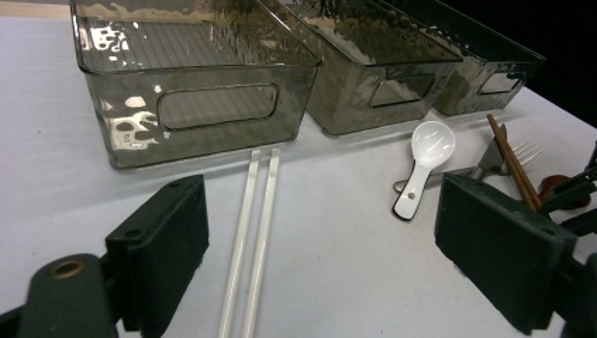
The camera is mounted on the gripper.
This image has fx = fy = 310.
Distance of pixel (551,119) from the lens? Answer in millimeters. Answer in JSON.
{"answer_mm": 459}
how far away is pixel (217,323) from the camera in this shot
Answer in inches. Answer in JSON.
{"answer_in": 6.2}
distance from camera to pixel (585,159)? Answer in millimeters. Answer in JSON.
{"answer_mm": 392}
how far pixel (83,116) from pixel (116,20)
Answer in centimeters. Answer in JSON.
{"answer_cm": 18.6}
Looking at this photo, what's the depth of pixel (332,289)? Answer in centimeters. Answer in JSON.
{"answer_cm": 18.7}
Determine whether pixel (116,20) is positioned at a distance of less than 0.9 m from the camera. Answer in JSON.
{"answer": true}
